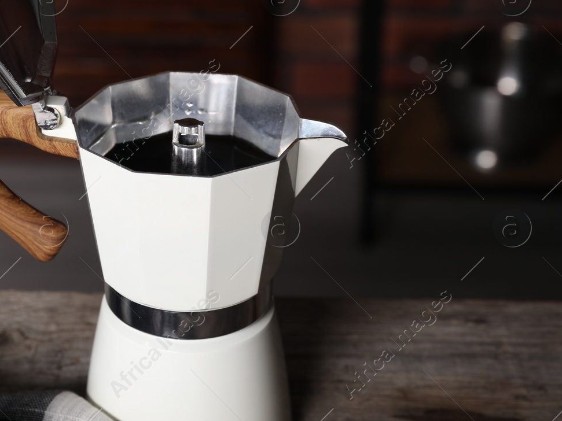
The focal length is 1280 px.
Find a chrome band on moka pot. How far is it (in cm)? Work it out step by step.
Pixel: (189, 319)
Edge pixels: (117, 316), (271, 306)
Size in pixels = √((271 - 117)² + (316 - 306)²) = 154 px
True size ≈ 6.6 cm
Distance = focal length × true size / size in pixels = 1280 × 6.6 / 154 = 54.9 cm
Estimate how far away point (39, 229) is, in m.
0.566
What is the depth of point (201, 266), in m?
0.529
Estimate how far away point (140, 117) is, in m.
0.576
